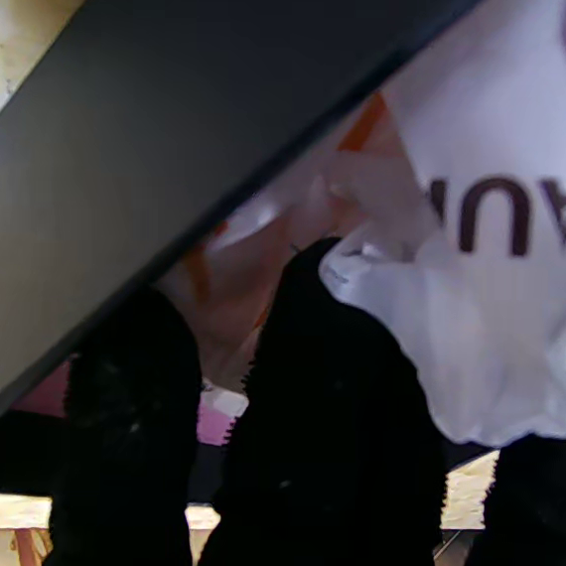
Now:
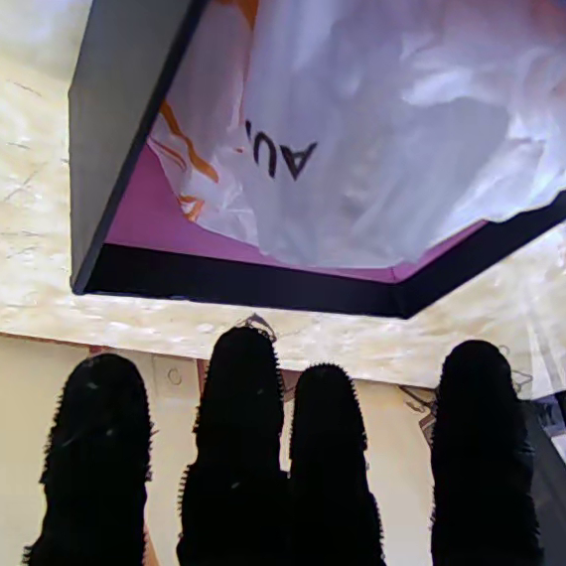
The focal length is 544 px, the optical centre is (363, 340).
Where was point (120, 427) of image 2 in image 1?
on the gripper
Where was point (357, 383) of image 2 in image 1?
hidden
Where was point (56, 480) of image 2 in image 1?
on the gripper
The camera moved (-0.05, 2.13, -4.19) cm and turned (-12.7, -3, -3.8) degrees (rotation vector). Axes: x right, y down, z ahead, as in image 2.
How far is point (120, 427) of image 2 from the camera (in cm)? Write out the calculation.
Same point in image 1: it moves with the camera, so can't triangulate
Depth by eye ≈ 9.0 cm
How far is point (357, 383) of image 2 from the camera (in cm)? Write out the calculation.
Same point in image 1: hidden, so can't triangulate
Depth by eye ≈ 60.8 cm
